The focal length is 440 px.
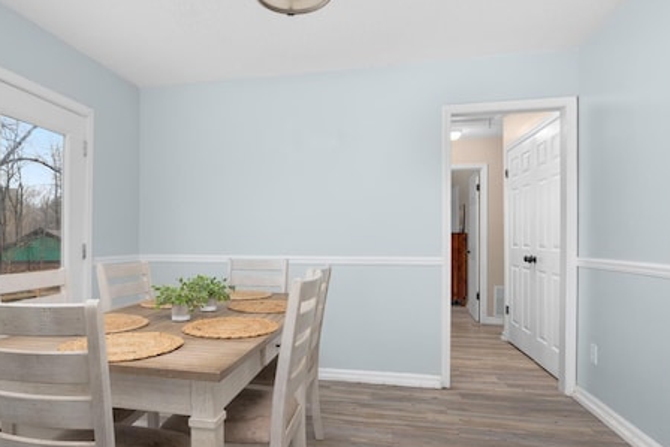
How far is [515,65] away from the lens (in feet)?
10.9

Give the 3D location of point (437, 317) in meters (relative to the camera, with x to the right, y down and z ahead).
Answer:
(0.73, 0.69, 3.28)

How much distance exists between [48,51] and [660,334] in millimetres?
3718

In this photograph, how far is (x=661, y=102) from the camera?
2332 mm

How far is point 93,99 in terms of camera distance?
302cm

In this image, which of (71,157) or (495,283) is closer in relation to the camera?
(71,157)

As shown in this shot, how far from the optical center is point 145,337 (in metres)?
1.37

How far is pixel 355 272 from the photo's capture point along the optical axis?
3.38m

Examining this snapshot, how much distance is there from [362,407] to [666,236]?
71.9 inches

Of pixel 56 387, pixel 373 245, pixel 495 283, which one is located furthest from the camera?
pixel 495 283

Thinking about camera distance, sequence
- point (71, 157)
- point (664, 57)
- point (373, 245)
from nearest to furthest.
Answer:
point (664, 57), point (71, 157), point (373, 245)

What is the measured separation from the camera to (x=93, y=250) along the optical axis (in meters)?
2.99

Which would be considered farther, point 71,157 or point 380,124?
point 380,124

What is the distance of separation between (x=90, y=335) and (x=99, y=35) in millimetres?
2534

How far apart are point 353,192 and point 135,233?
6.12 feet

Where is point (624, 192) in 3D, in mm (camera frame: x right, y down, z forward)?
(1560, -163, 2633)

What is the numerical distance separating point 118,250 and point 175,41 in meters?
1.64

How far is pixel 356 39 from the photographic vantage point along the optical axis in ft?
9.66

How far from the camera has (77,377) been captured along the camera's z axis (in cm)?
88

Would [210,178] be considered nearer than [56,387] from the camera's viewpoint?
No

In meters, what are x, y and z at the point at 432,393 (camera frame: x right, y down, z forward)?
(0.66, 1.19, 3.09)

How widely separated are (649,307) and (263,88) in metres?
2.84

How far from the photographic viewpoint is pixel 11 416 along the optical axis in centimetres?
90
